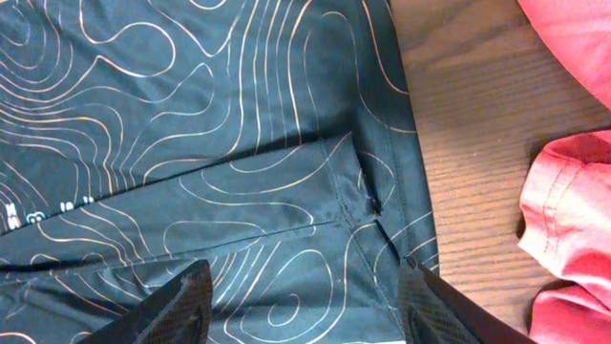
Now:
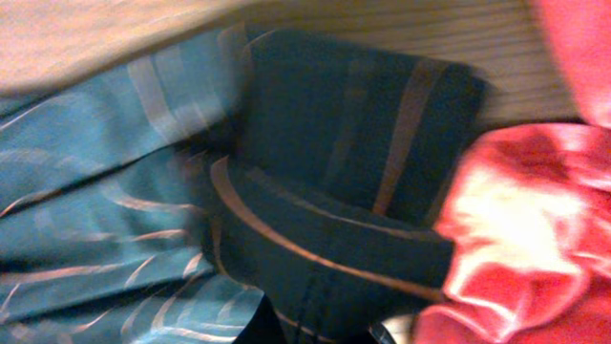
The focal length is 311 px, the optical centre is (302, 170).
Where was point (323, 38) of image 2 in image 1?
[418, 100]
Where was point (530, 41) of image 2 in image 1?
[560, 81]
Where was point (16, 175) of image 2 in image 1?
[231, 204]
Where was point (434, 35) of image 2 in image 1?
[491, 88]
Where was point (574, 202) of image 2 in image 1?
out of view
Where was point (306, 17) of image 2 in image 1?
[407, 90]
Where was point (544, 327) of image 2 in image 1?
out of view
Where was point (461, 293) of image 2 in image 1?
[564, 274]
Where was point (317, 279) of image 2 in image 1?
on the gripper
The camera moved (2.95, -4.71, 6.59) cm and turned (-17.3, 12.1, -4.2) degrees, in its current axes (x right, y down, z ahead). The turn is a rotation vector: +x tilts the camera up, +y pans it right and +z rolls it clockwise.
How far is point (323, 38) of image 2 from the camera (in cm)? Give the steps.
Same point in image 1: (418, 100)
Lens distortion: small
Without the rotation = (418, 100) rotated by (17.3, -12.1, 4.2) degrees = (365, 6)
Shift in x = 365 - 323 = 42 px
Pixels from centre = 365 - 302 = 63 px
Depth = (focal length · move right - pixels from centre · move ahead) / shift = (311 · 2.95 - 63 · 6.59) / 42 = (917.45 - 415.17) / 42 = 502.28 / 42 = 12.0 cm
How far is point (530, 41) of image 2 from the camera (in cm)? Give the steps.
Same point in image 1: (560, 81)
Lens distortion: small
Without the rotation = (560, 81) rotated by (17.3, -12.1, 4.2) degrees = (496, 7)
Shift in x = 496 - 530 = -34 px
Pixels from centre = 496 - 302 = 194 px
Depth = (focal length · move right - pixels from centre · move ahead) / shift = (311 · 2.95 - 194 · 6.59) / (-34) = (917.45 - 1278.46) / (-34) = -361.01 / (-34) = 10.6 cm
